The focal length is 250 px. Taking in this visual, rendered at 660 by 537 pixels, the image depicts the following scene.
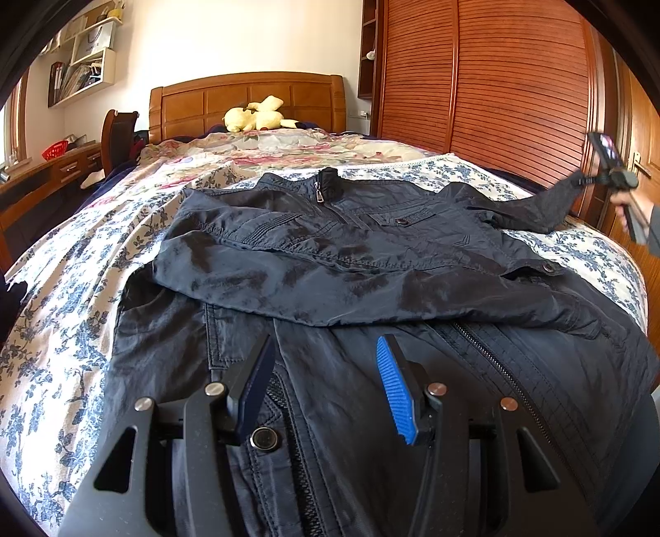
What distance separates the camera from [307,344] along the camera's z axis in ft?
0.543

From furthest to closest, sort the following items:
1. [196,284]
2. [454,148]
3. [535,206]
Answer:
1. [454,148]
2. [535,206]
3. [196,284]

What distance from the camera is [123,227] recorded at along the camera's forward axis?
0.346m

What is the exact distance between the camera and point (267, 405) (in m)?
0.123

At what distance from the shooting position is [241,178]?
1.914 ft

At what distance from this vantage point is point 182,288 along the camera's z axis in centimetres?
19.3

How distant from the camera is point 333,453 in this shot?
0.096m

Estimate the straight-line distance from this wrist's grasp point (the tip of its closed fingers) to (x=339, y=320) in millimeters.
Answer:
50

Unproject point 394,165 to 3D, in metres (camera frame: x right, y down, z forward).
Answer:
(0.206, -0.338, 0.719)

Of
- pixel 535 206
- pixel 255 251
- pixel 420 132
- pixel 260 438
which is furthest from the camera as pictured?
pixel 420 132

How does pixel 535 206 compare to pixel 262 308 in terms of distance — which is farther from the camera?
pixel 535 206

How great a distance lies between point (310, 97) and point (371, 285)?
187.3 cm

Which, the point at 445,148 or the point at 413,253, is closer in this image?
the point at 413,253

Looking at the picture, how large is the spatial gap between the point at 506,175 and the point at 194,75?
1.960 metres

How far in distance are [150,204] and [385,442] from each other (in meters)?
0.542

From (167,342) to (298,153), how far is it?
0.998m

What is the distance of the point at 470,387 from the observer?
12.0 centimetres

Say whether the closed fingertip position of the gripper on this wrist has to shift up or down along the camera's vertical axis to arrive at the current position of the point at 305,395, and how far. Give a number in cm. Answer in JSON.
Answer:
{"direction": "down", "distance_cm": 3.1}

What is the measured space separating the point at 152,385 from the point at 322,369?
107 millimetres

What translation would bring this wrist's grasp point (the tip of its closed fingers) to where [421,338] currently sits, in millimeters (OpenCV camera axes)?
(63, 8, 28)

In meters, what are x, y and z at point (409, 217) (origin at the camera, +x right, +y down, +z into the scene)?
(0.130, -0.092, 0.383)

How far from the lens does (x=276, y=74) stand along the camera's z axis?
4.520 ft

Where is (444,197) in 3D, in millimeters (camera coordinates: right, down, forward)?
(219, -145, 427)

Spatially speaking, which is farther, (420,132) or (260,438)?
(420,132)

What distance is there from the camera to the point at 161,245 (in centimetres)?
23.4

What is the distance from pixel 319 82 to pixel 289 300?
6.449 ft

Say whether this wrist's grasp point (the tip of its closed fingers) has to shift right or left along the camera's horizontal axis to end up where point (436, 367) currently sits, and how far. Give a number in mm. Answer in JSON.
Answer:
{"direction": "right", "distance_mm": 65}
